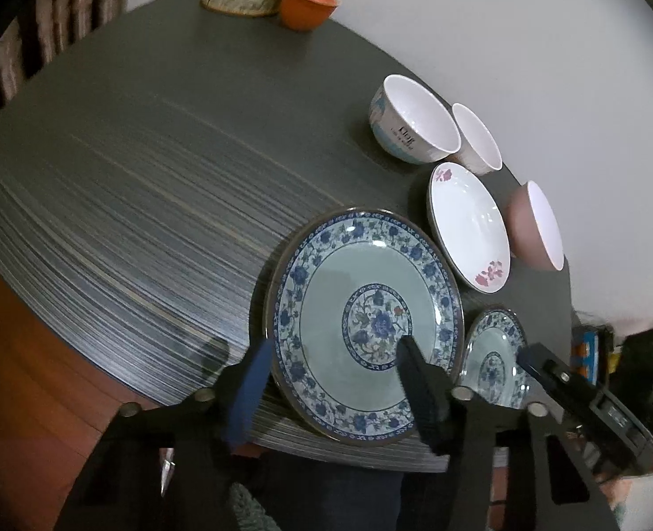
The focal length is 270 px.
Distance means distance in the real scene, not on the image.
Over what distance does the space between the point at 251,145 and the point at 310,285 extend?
0.126 meters

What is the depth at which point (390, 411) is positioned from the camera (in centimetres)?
20.0

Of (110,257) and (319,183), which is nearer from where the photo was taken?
(110,257)

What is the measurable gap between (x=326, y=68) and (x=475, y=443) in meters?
0.377

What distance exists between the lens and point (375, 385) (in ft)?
0.669

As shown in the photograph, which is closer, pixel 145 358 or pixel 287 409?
pixel 145 358

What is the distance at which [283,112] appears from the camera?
9.12 inches

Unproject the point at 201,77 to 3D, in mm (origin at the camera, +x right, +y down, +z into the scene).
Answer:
(-123, -183, 200)

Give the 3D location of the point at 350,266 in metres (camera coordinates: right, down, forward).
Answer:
(0.019, 0.001, 0.218)

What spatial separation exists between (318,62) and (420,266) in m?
0.281

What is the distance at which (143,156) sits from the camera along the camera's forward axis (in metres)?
0.163

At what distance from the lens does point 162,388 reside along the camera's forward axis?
0.137 metres

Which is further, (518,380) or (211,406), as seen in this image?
(518,380)

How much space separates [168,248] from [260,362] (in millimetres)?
114

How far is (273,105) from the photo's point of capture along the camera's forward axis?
0.751 feet

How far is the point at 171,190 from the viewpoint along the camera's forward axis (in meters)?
0.169

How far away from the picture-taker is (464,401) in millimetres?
72

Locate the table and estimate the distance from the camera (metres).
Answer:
[114,217], 0.145 metres
